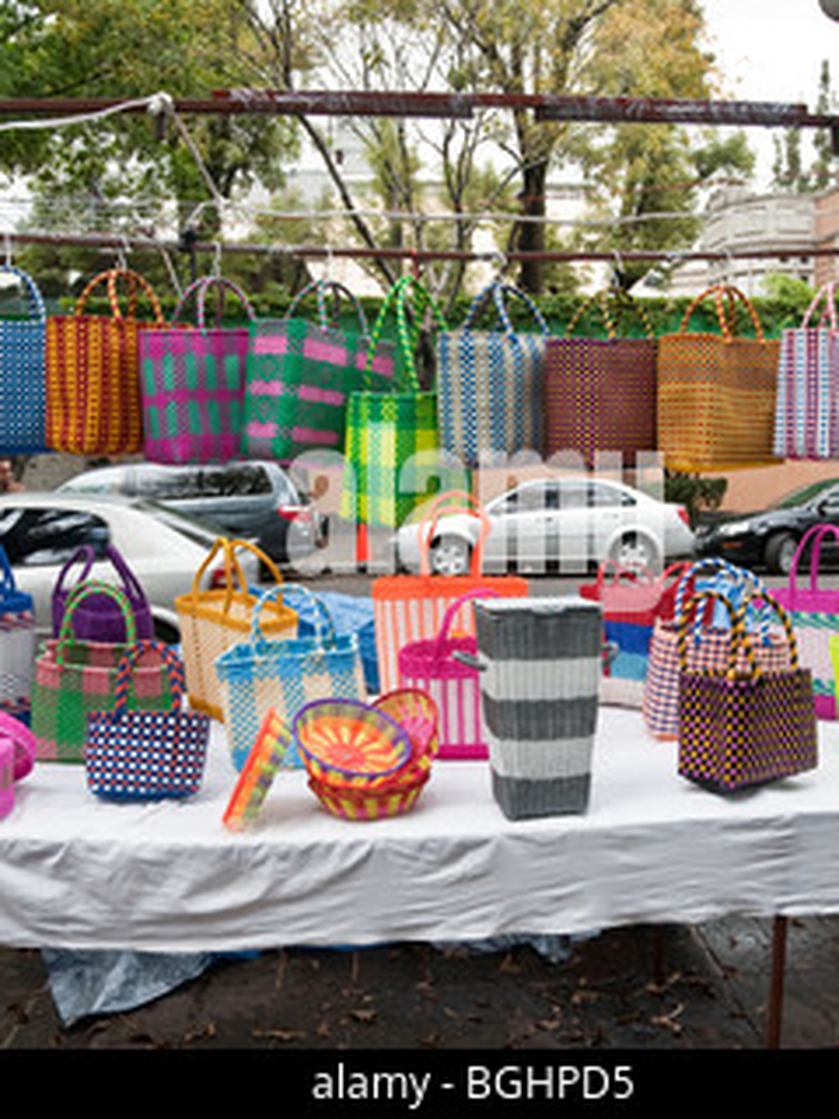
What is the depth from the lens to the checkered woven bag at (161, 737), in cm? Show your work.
Edges: (152, 642), (152, 802)
True span across the line of sight ~ 35.2 cm
Span in pixels = 802 - 642 = 160 px
Focal length ~ 1130 px
Depth = focal length * true span / span in pixels = 1130 * 35.2 / 160 = 248.6 cm
